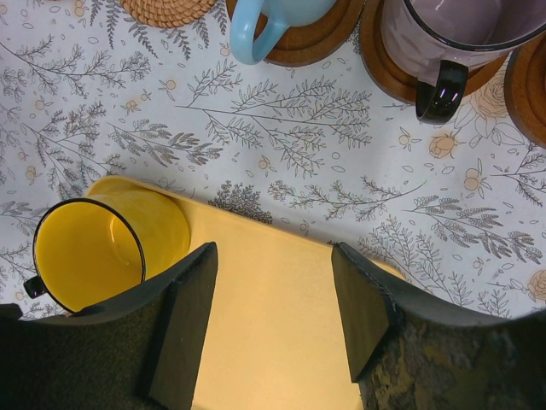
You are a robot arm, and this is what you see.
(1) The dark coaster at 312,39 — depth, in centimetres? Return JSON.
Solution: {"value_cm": 25.9}
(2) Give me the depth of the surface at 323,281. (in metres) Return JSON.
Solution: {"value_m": 0.295}
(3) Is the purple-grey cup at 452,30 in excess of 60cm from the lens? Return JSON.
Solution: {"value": false}
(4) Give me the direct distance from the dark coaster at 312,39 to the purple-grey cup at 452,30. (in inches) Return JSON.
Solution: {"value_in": 4.0}
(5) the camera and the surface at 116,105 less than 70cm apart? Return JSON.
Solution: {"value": true}
